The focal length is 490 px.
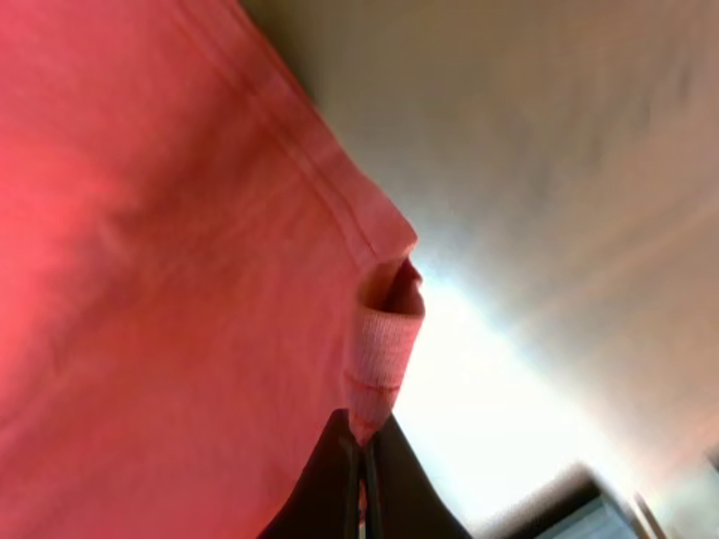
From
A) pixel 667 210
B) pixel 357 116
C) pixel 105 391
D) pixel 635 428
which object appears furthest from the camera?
pixel 635 428

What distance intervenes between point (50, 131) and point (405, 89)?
149 mm

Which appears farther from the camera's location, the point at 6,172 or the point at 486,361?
the point at 486,361

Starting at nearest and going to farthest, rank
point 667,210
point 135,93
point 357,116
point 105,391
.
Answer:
1. point 135,93
2. point 357,116
3. point 105,391
4. point 667,210

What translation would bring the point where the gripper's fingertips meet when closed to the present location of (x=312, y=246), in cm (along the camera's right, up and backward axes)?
(-2.2, 4.5, -13.3)

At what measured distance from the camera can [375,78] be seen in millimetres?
211

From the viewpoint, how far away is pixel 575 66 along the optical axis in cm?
22.3

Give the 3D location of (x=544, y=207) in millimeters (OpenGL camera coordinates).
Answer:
(96, 32, -252)

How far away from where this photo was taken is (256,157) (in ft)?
0.693

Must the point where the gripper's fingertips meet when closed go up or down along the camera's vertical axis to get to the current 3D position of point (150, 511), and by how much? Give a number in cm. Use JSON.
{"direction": "down", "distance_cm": 10.2}

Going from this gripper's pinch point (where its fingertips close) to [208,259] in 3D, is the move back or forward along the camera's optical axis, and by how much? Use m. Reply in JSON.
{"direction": "forward", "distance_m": 0.129}

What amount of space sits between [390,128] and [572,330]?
167 mm

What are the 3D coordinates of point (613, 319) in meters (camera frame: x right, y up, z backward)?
(0.153, -0.030, -0.292)

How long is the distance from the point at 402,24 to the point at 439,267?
4.63 inches

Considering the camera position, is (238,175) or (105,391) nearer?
(238,175)

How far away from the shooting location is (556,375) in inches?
11.96

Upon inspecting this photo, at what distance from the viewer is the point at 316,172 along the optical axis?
218 mm

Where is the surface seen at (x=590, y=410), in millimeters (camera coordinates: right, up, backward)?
(154, -94, -323)

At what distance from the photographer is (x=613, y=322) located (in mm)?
293

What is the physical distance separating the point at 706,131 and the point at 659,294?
96 millimetres

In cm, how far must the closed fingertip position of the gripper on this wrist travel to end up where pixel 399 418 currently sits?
21.3

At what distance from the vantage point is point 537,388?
0.306m

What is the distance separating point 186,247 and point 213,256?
12 millimetres

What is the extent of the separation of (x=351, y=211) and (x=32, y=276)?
0.145 m

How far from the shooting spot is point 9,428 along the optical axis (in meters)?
0.239

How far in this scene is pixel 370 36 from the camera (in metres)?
0.204

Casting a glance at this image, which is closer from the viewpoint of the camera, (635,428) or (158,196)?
(158,196)
